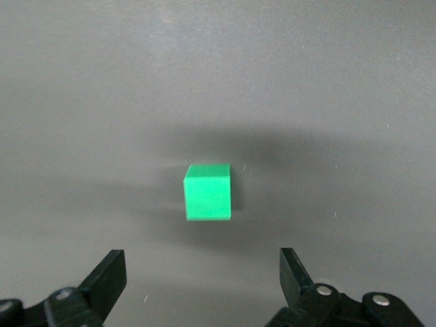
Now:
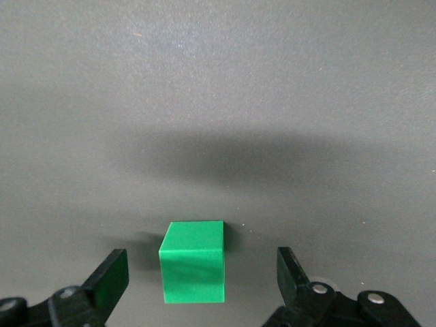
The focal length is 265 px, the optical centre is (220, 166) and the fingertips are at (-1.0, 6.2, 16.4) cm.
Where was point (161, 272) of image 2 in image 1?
[185, 193]
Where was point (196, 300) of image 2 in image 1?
[210, 215]
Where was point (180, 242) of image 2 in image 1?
[199, 173]
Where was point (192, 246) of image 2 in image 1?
[208, 175]
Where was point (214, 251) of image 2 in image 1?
[224, 179]
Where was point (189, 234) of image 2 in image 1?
[205, 170]
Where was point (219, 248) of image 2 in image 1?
[228, 178]
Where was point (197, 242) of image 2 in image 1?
[211, 173]
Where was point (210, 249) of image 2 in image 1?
[221, 177]
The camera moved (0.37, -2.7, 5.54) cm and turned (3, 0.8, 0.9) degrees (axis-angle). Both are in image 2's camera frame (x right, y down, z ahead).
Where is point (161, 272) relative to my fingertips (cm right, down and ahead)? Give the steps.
In image 1: (185, 193)
Lens distortion: small
With the camera's turn undone = (185, 193) rotated by (-3, -0.8, -0.9) degrees = (182, 208)
Shift in y = 208 − 272 = -64 px
Pixels from centre = 208 − 166 = 42 px
Depth = (focal length × move down − pixels from centre × move ahead) / shift = (265 × (-2.7) − 42 × 5.54) / (-64) = (-715.5 − 232.68) / (-64) = -948.18 / (-64) = 14.8 cm
Right of the camera = (x − centre x) × depth / focal length = (161 − 220) × 14.8 / 265 = -3.3 cm
Down from the camera = (y − centre y) × depth / focal length = (272 − 166) × 14.8 / 265 = 5.9 cm
Offset = (right, down, depth) − fingertips = (-3.3, 5.9, 14.8) − (-1.0, 6.2, 16.4) = (-2.3, -0.3, -1.6) cm
Between the fingers? maybe
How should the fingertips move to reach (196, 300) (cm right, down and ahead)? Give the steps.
In image 1: (210, 215)
Lens distortion: small
With the camera's turn undone = (210, 215) rotated by (-3, -0.8, -0.9) degrees = (207, 230)
Shift in y = 230 − 300 = -70 px
Pixels from centre = 230 − 166 = 64 px
Depth = (focal length × move down − pixels from centre × move ahead) / shift = (265 × (-2.7) − 64 × 5.54) / (-70) = (-715.5 − 354.56) / (-70) = -1070.06 / (-70) = 15.3 cm
Right of the camera = (x − centre x) × depth / focal length = (196 − 220) × 15.3 / 265 = -1.4 cm
Down from the camera = (y − centre y) × depth / focal length = (300 − 166) × 15.3 / 265 = 7.7 cm
Offset = (right, down, depth) − fingertips = (-1.4, 7.7, 15.3) − (-1.0, 6.2, 16.4) = (-0.4, 1.5, -1.1) cm
Between the fingers? maybe
